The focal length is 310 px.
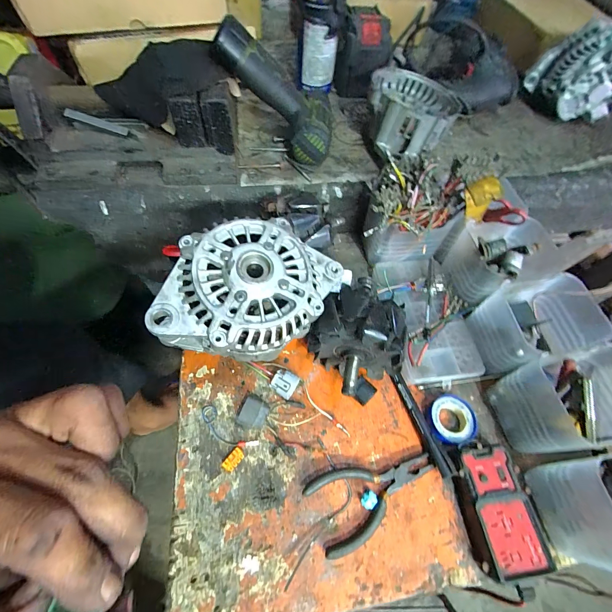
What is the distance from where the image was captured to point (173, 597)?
26.5 cm

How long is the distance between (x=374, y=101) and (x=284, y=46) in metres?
0.386

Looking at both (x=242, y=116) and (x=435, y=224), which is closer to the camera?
(x=435, y=224)

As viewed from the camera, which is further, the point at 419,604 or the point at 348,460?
the point at 419,604

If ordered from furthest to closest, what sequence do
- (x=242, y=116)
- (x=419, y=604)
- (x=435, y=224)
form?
(x=419, y=604), (x=242, y=116), (x=435, y=224)

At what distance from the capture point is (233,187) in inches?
16.83

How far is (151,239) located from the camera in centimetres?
45.5

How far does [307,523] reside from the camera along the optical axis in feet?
0.976

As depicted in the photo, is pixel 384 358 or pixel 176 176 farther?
pixel 176 176

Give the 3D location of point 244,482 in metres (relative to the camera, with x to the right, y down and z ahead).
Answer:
(-0.063, 0.180, 0.312)

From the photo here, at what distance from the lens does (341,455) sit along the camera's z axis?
330 mm

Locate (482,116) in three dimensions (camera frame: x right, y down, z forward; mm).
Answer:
(309, -334, 539)

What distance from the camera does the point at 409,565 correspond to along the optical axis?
0.934ft

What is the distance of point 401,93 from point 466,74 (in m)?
0.148

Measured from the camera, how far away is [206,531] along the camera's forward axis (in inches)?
11.41

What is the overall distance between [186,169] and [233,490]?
39.4 centimetres

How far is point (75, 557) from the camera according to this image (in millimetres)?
121

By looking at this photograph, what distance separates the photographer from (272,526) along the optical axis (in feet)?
0.966

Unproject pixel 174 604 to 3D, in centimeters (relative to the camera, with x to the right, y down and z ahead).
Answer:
(-11.2, 25.5, 26.3)

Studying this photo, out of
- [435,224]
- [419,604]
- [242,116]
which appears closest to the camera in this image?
[435,224]

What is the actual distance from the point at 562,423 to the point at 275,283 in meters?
0.320

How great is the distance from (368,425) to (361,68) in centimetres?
57.1

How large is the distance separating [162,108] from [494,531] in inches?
22.72
